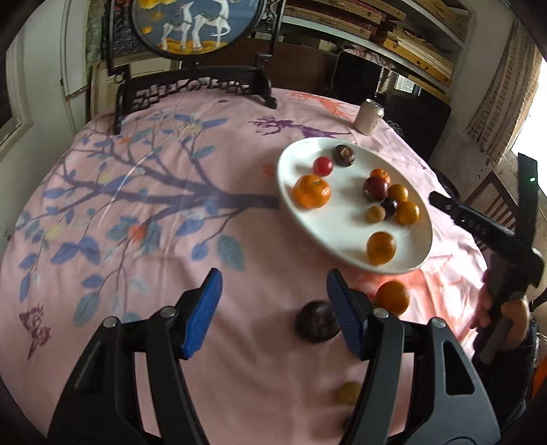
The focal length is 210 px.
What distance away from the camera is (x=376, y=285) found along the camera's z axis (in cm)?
21.5

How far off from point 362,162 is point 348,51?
1.082 metres

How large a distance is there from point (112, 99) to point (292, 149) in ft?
4.196

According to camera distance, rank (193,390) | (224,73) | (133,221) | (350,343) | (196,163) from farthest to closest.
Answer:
(224,73), (196,163), (133,221), (193,390), (350,343)

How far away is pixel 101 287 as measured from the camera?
150 millimetres

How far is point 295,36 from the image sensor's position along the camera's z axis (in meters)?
0.923

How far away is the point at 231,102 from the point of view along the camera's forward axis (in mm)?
453

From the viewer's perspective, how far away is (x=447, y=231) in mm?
302

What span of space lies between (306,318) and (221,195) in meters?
0.173

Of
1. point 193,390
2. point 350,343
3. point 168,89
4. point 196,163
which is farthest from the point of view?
point 168,89

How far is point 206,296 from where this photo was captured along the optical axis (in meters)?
0.089

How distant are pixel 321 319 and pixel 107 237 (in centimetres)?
24.3

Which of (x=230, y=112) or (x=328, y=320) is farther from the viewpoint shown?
(x=230, y=112)

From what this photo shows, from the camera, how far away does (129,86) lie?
30.6cm

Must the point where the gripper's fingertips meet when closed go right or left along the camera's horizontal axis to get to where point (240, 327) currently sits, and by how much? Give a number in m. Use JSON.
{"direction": "left", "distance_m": 0.029}

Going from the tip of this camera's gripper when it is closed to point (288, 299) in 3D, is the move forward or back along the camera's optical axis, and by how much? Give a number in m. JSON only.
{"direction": "forward", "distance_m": 0.061}

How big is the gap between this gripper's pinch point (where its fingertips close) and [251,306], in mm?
71

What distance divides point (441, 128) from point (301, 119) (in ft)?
4.576

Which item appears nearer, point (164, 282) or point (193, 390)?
point (193, 390)

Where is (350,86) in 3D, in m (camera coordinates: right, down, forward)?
(0.442, -0.744, 0.972)

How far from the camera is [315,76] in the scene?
0.974 metres

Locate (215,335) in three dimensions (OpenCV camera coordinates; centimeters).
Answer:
(-5.0, 10.2, 15.5)

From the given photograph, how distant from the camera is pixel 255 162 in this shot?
1.003 feet

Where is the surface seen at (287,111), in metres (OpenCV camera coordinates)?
(0.034, -0.263, 0.476)

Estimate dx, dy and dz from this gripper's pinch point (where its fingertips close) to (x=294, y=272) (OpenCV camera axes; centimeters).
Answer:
(2.2, 2.3, 8.0)

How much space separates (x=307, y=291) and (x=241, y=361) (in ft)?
0.309

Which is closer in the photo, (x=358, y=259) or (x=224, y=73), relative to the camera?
(x=358, y=259)
